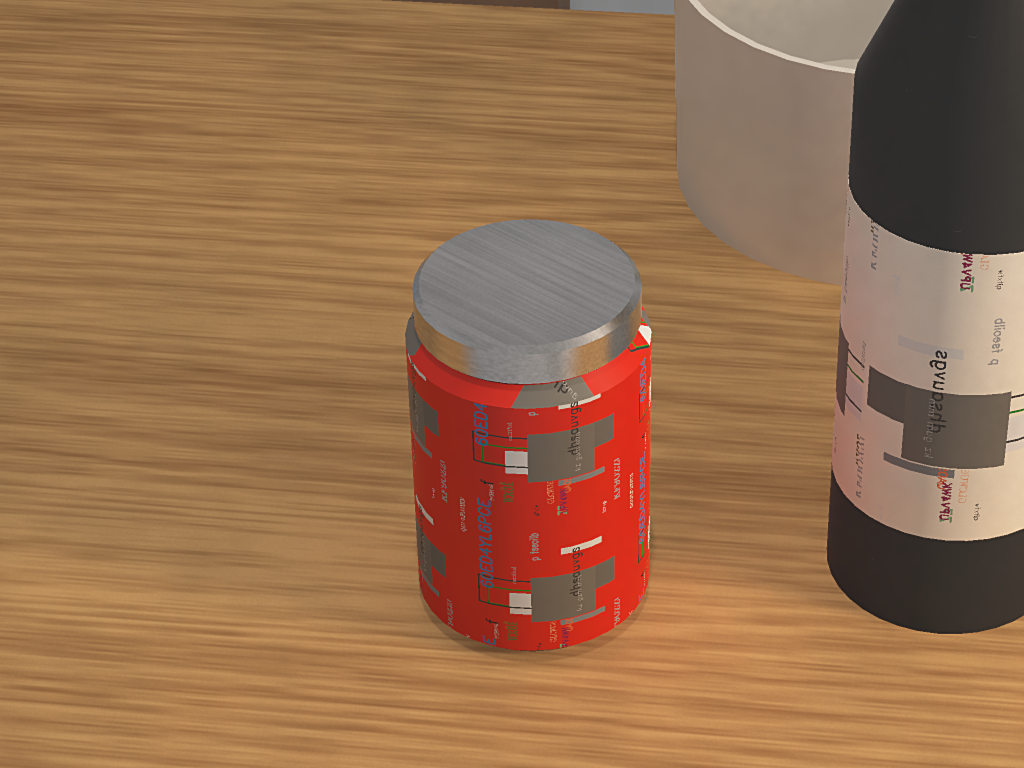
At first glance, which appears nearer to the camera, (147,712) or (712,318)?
(147,712)

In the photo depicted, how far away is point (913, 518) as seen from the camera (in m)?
0.900

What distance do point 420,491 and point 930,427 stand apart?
16.2 centimetres

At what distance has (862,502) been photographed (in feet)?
2.991

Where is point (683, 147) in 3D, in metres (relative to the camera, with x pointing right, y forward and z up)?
(0.067, 1.116, 0.093)

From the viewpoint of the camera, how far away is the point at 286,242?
1112 millimetres

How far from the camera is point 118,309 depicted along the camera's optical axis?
1.079m

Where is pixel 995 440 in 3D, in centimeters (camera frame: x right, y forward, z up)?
(14.9, 87.7, -1.7)

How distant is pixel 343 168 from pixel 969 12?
400mm

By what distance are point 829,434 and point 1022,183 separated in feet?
0.678

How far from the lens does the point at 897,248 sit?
845 mm

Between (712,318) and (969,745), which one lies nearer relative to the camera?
(969,745)

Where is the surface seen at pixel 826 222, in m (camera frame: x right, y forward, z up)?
(0.117, 1.065, 0.060)

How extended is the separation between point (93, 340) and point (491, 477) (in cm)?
24.6

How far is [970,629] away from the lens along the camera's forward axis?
36.41 inches

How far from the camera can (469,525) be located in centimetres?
89.0

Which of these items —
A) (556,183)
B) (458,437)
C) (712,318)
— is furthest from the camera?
(556,183)

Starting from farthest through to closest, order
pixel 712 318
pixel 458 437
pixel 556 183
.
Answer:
pixel 556 183
pixel 712 318
pixel 458 437

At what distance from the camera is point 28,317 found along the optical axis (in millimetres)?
1076

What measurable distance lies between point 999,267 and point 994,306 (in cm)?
1.4

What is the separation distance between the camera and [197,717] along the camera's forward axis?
2.962 ft

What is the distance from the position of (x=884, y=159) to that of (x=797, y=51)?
0.369 metres
